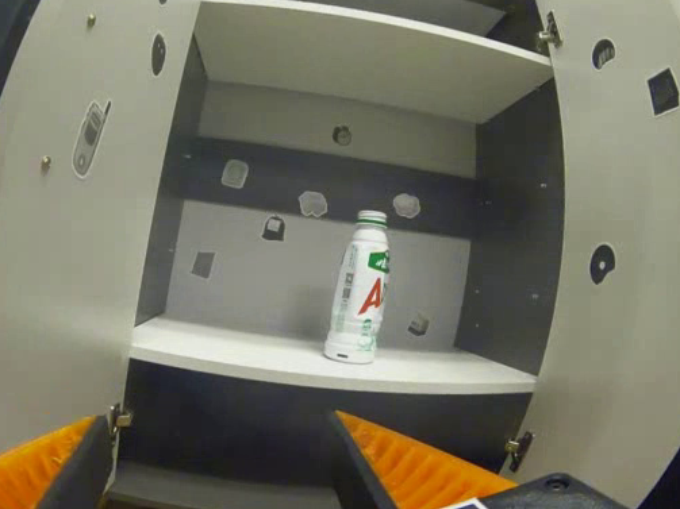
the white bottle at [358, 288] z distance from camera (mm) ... 506
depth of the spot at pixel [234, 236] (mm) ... 666
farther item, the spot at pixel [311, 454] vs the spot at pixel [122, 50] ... spot at pixel [311, 454]
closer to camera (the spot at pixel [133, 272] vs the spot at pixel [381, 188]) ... spot at pixel [133, 272]
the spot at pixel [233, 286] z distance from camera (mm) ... 671
